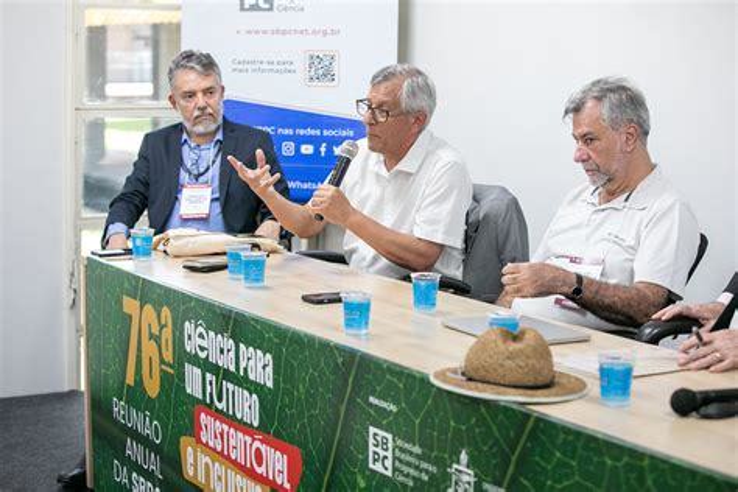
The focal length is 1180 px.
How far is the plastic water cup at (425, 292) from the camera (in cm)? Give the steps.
Endpoints: (425, 271), (426, 312)
Actual span ≈ 10.6 cm
Span in pixels = √((426 - 425)² + (312 - 271)²) = 41 px
Depth = focal length · actual span / span in pixels = 1180 · 10.6 / 41 = 305.1 cm
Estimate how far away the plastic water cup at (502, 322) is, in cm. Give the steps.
Endpoints: (488, 318), (520, 325)
Actual span ≈ 7.3 cm
Span in pixels = √((520 - 488)² + (325 - 318)²) = 33 px
Depth = focal length · actual span / span in pixels = 1180 · 7.3 / 33 = 261.0 cm
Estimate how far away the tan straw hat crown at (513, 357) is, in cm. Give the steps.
Endpoints: (463, 360), (553, 361)
Actual span ≈ 16.5 cm
Span in pixels = √((553 - 463)² + (361 - 360)²) = 90 px
Depth = focal length · actual span / span in pixels = 1180 · 16.5 / 90 = 216.3 cm
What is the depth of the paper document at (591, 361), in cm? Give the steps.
Endpoints: (556, 366), (677, 362)
Actual span ≈ 25.3 cm
Span in pixels = √((677 - 556)² + (366 - 362)²) = 121 px
Depth = focal length · actual span / span in pixels = 1180 · 25.3 / 121 = 246.7 cm
